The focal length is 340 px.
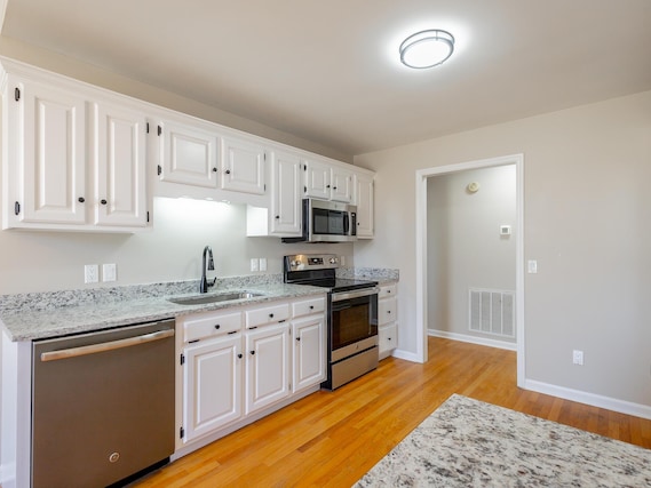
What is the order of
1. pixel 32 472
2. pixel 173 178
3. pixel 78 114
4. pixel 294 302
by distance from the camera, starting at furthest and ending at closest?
1. pixel 294 302
2. pixel 173 178
3. pixel 78 114
4. pixel 32 472

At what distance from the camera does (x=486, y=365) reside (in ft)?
12.5

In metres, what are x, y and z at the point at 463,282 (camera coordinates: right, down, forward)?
(1.93, 0.54, 4.75)

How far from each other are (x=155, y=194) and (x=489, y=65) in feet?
7.80

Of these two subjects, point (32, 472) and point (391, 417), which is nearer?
point (32, 472)

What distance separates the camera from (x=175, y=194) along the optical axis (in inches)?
94.8

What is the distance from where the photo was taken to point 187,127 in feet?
8.07

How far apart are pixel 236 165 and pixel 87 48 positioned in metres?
1.13

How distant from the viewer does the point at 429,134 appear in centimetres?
367

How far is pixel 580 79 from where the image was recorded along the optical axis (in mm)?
2438

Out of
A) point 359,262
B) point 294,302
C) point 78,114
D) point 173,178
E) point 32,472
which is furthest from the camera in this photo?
point 359,262

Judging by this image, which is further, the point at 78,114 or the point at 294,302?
the point at 294,302

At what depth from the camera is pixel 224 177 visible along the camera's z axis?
2693 millimetres

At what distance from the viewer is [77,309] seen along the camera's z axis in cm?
211

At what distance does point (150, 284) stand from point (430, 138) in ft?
10.3

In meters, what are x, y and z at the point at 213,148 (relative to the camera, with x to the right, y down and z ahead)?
(-0.84, -0.73, 2.62)

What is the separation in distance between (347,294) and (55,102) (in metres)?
2.50

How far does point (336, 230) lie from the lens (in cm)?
368

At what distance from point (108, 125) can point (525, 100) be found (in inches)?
121

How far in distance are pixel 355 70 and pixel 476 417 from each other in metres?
2.20

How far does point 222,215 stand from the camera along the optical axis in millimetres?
3008

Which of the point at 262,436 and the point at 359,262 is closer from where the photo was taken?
the point at 262,436

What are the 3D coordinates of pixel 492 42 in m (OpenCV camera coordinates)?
(0.98, -1.18, 2.00)
